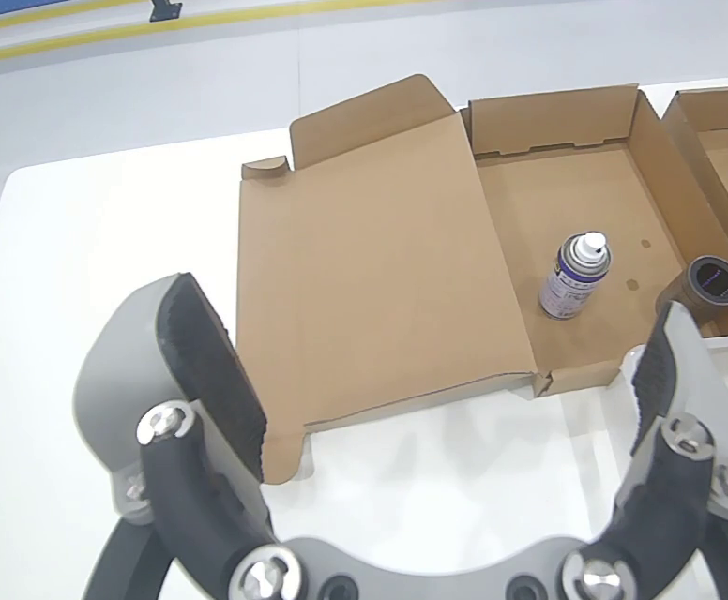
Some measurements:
### How much distance lies between the dark cylinder near (x=711, y=288) and the spray can near (x=572, y=277), point to point?
1: 91 millimeters
2: 143 millimeters
2

### For this image, determine the depth of pixel (x=335, y=582).
1: 93 millimeters
2: 65 millimeters
2

### What distance is there between pixel (x=724, y=227) and pixel (x=466, y=176)?
1: 274 millimeters
2: 471 millimeters
3: 160 millimeters
1

### Where along the depth axis is the spray can near (x=572, y=277), counting from the camera?
1: 1467 millimeters
2: 727 millimeters
3: 361 millimeters
3

### Which one is deeper in the image, pixel (x=601, y=222) or the dark cylinder near (x=711, y=288)?
1: the dark cylinder near (x=711, y=288)
2: pixel (x=601, y=222)
2

### I'm wondering how far pixel (x=451, y=463) is from pixel (x=418, y=35).
1: 1074 millimeters
2: 587 millimeters
3: 1965 millimeters
3

